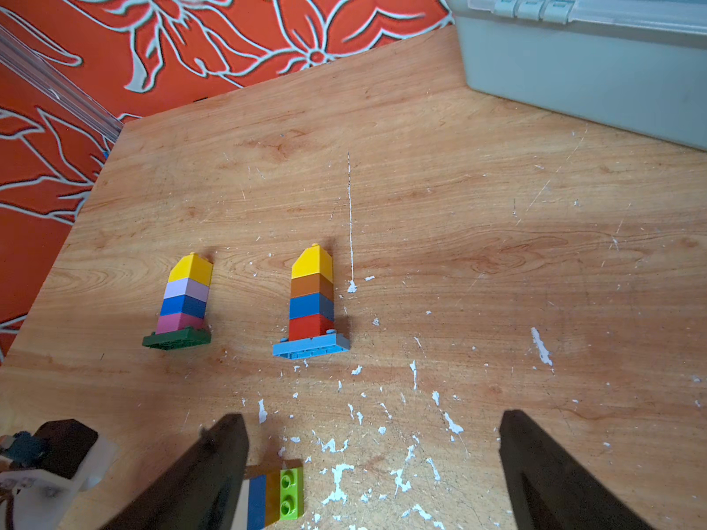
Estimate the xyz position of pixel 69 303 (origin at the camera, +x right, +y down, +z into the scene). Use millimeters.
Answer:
(-438, 55, 490)

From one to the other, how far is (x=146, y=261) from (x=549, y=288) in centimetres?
51.8

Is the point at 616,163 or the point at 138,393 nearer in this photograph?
the point at 616,163

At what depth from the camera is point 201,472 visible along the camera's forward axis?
77mm

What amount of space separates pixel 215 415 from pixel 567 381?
0.324 m

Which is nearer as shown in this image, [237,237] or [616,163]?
[616,163]

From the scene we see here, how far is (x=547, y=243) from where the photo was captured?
257mm

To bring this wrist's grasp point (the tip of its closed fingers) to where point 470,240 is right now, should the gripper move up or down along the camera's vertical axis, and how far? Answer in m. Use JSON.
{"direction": "up", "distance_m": 0.071}

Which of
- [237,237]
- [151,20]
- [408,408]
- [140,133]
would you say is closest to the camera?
[408,408]

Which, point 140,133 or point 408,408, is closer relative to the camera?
point 408,408

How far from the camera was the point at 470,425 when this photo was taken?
228mm

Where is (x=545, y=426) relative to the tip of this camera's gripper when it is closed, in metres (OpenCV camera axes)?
(0.133, 0.061, 0.114)

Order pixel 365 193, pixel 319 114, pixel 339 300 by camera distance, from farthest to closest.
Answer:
pixel 319 114 → pixel 365 193 → pixel 339 300

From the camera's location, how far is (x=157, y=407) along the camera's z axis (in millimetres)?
349

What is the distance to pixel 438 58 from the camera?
0.400m

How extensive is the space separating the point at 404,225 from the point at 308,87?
0.313m

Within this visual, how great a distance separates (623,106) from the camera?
24.3 cm

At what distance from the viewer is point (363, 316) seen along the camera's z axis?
297 millimetres

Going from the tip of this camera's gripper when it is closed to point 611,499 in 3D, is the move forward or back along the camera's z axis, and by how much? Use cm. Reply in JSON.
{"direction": "back", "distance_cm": 3.8}

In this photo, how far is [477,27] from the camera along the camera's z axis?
0.887ft

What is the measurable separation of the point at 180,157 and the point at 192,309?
0.313 metres

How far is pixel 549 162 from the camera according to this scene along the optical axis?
28.4 cm

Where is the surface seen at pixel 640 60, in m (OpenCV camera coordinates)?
(0.214, -0.142, 0.205)

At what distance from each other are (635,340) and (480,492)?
0.505ft

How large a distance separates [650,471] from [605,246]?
15.1cm

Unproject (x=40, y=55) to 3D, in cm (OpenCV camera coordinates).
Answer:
(-58.6, -36.7, 58.8)

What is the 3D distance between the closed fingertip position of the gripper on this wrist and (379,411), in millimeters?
176
